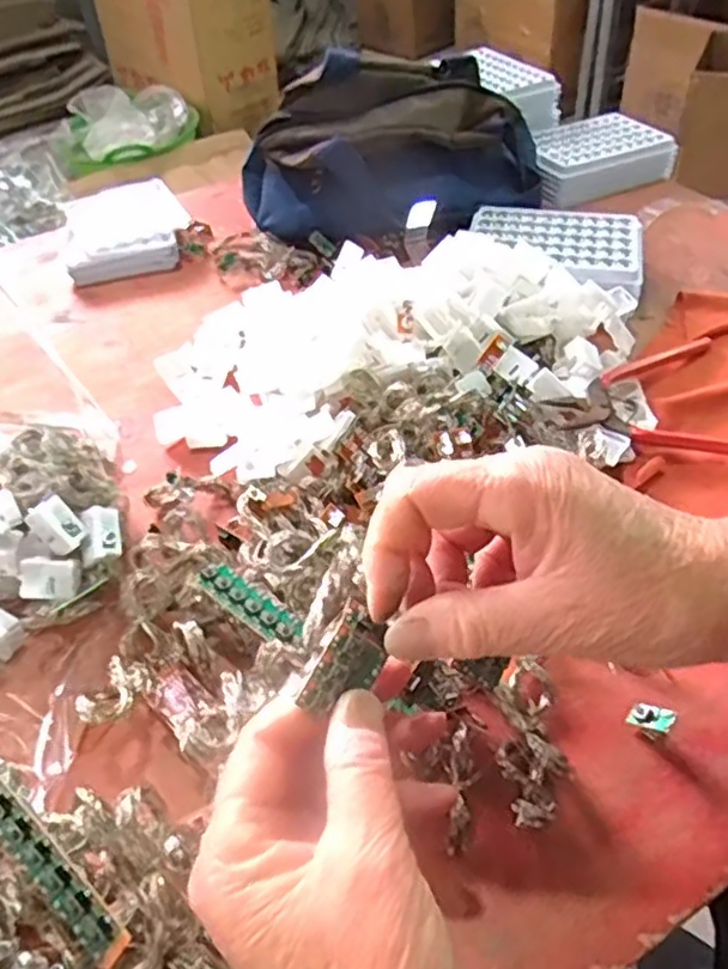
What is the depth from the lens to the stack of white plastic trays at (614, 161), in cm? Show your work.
Opposite edges: (539, 173), (674, 141)
Physical size across the view ≈ 12.9 cm
Apparent size = √((674 - 539)² + (173 - 141)²) = 139 px
Focal length ≈ 760 px
Depth = focal length × physical size / apparent size = 760 × 12.9 / 139 = 70.5 cm
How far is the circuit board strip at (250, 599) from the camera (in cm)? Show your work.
Opposite edges: (202, 569), (299, 640)
Physical size across the view ≈ 5.4 cm
Apparent size = √((299 - 202)² + (640 - 569)²) = 120 px
Depth = focal length × physical size / apparent size = 760 × 5.4 / 120 = 34.2 cm
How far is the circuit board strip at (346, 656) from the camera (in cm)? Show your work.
Opposite edges: (364, 605), (300, 707)
Physical size across the view ≈ 4.0 cm
Apparent size = √((364 - 300)² + (707 - 605)²) = 120 px
Depth = focal length × physical size / apparent size = 760 × 4.0 / 120 = 25.3 cm
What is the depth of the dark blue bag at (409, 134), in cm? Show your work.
Opposite edges: (242, 170), (537, 165)
Physical size across the view ≈ 24.2 cm
Apparent size = √((537 - 242)² + (170 - 165)²) = 295 px
Depth = focal length × physical size / apparent size = 760 × 24.2 / 295 = 62.3 cm
